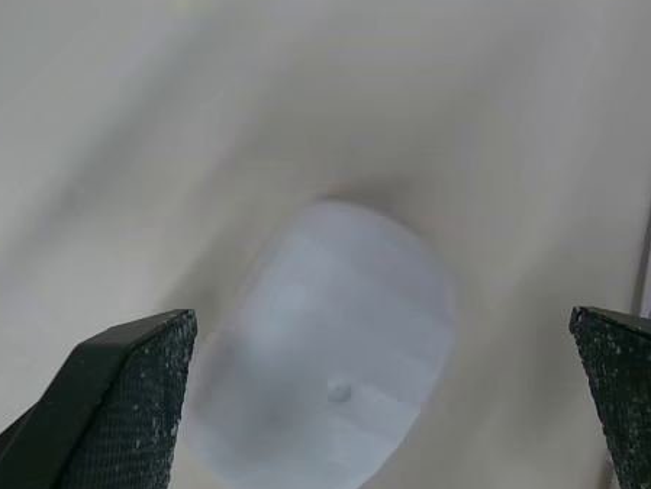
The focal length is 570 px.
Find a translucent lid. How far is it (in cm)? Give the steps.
Location: (321, 372)
Edges: (231, 311), (418, 413)
Size in pixels = √((418 - 231)² + (413 - 311)²) = 213 px
Physical size ≈ 3.9 cm
Depth = focal length · physical size / size in pixels = 570 · 3.9 / 213 = 10.4 cm
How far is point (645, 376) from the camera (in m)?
0.079
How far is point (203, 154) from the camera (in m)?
0.108
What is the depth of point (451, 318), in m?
0.110
